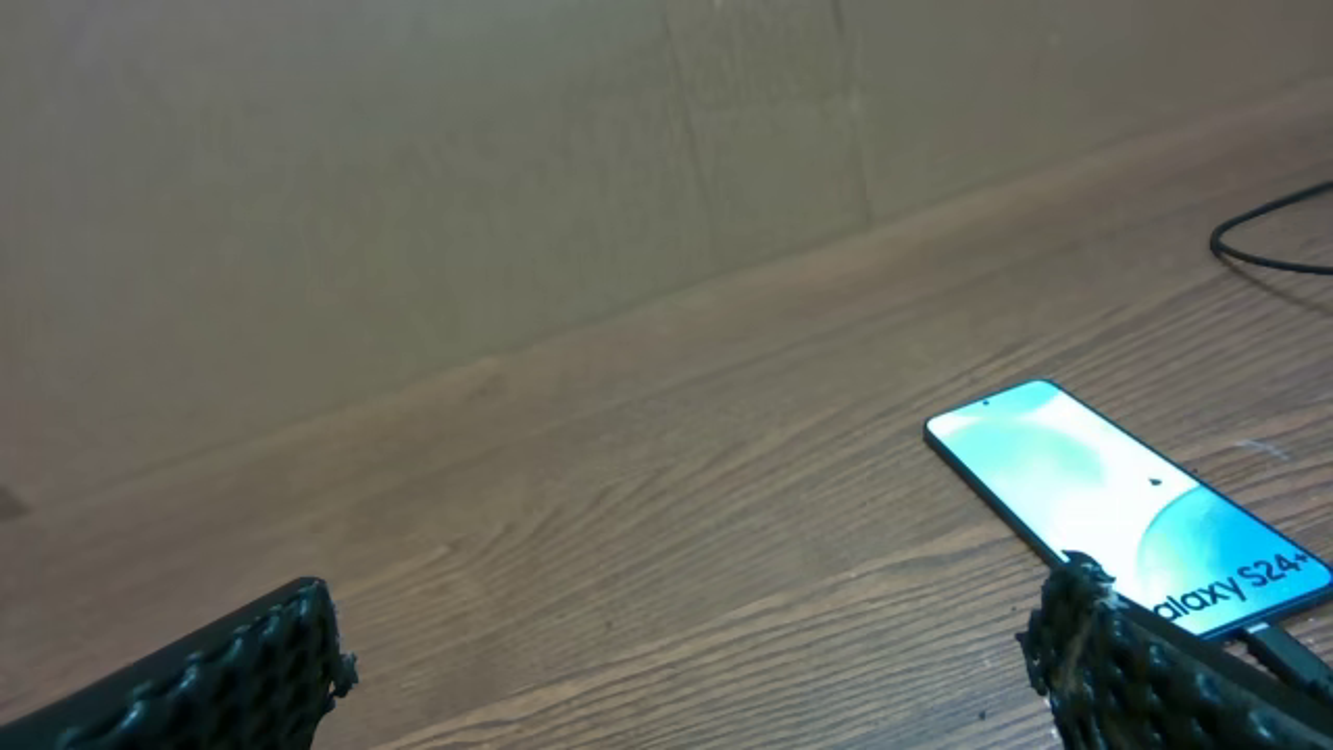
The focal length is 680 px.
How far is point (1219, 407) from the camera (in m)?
0.327
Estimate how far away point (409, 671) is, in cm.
32.3
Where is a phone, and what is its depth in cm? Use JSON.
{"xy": [1086, 490], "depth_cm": 29.5}
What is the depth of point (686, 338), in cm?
54.5
